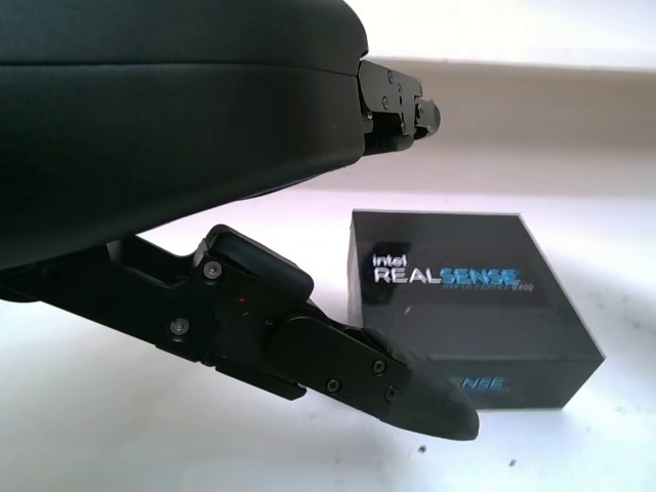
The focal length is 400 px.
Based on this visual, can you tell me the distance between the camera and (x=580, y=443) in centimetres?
18.5

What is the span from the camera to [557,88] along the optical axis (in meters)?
0.475

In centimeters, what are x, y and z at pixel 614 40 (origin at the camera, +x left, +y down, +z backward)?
(-33.5, -23.7, -46.5)

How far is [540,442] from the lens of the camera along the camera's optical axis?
183 mm

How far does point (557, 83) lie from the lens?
0.473 meters

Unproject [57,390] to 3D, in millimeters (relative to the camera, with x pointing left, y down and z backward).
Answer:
(128, 70, -188)

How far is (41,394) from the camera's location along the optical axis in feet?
0.613

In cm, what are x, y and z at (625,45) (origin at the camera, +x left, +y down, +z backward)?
(-35.1, -23.2, -46.9)

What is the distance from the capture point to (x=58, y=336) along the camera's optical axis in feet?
0.691

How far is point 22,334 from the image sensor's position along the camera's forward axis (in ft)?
0.684

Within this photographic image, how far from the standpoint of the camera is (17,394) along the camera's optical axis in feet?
0.613

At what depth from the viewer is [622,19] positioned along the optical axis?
0.459 m
